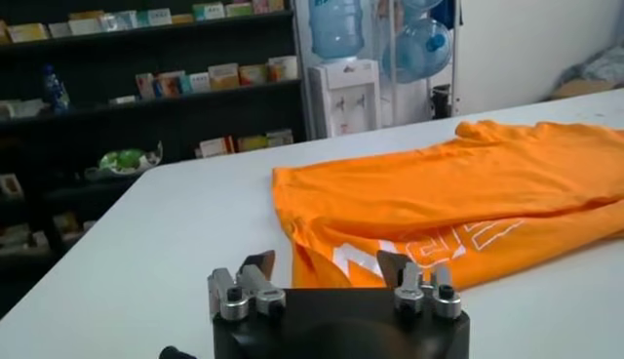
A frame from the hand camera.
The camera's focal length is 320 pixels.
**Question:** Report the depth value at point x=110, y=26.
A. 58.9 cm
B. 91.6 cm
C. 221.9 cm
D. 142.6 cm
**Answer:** D.

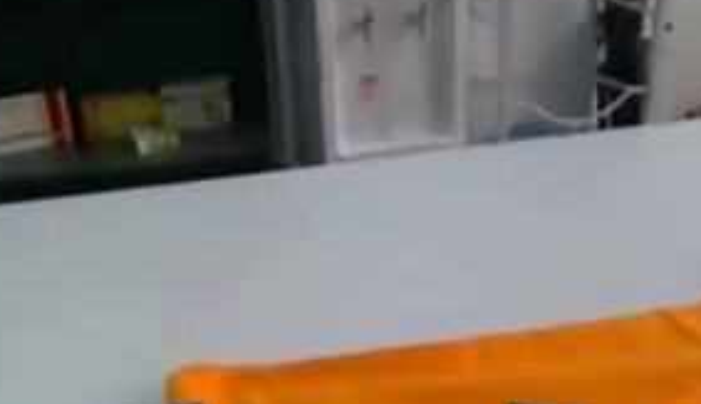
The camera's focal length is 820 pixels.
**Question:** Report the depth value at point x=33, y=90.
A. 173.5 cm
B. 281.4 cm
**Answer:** A.

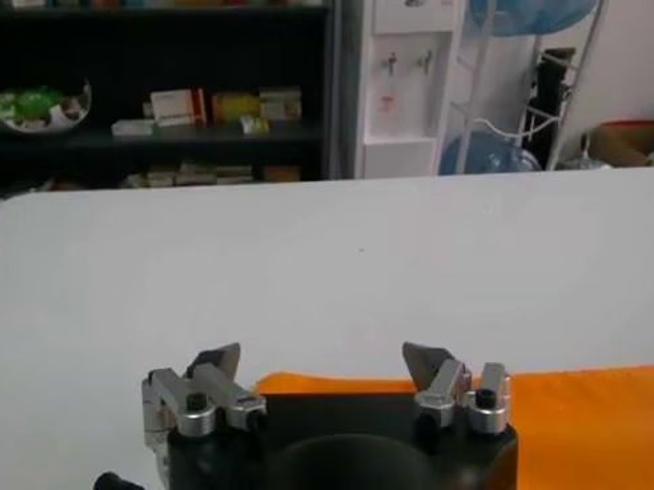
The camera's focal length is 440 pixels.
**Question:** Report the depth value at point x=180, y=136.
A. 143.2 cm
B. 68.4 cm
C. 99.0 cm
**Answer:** A.

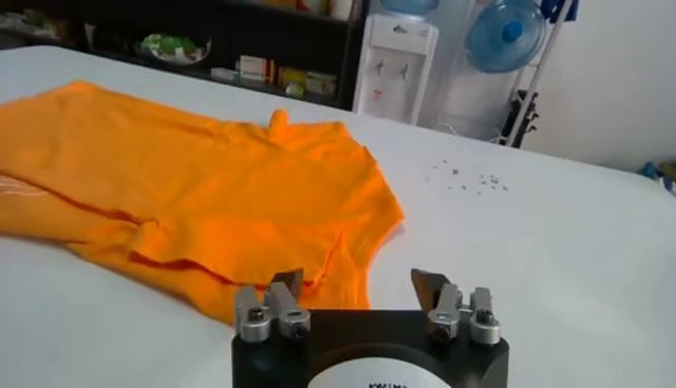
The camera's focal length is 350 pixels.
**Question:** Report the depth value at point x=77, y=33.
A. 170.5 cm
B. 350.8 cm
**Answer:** A.

